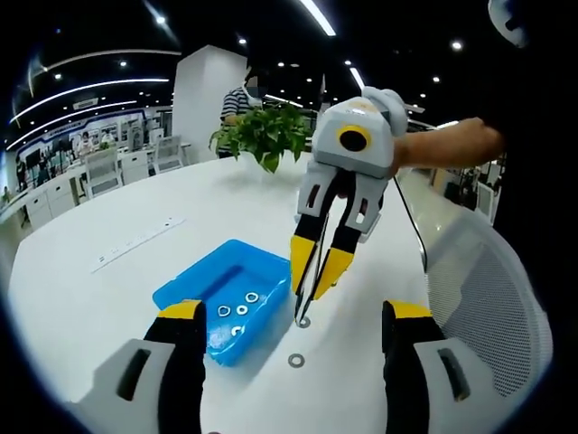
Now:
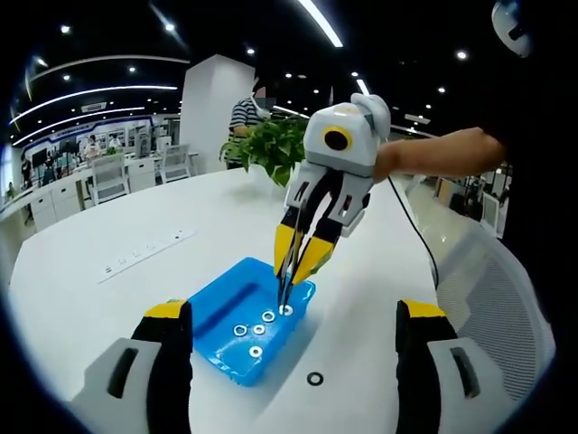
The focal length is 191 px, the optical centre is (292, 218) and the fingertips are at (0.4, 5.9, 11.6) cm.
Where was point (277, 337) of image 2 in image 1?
[259, 318]
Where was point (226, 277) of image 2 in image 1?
[210, 258]
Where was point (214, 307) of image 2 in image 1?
[199, 289]
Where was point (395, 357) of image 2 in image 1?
[381, 356]
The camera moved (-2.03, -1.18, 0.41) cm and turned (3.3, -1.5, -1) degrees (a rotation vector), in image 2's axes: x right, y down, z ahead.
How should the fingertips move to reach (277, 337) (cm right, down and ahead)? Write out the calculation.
In image 1: (259, 318)
Lens distortion: too large to triangulate
Depth ≈ 17.7 cm
Right of the camera ≈ -1.6 cm
Down from the camera ≈ 12.9 cm
From the fingertips = (right, down, depth) - fingertips = (-1.6, 12.9, 17.7) - (0.4, 5.9, 11.6) = (-2.0, 7.0, 6.1) cm
Between the fingers? no
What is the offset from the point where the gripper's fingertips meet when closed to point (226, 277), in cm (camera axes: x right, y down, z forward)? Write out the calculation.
In image 1: (210, 258)
Lens distortion: too large to triangulate
Depth ≈ 25.4 cm
Right of the camera ≈ -9.6 cm
Down from the camera ≈ 8.5 cm
From the fingertips = (right, down, depth) - fingertips = (-9.6, 8.5, 25.4) - (0.4, 5.9, 11.6) = (-10.0, 2.6, 13.8) cm
Between the fingers? no
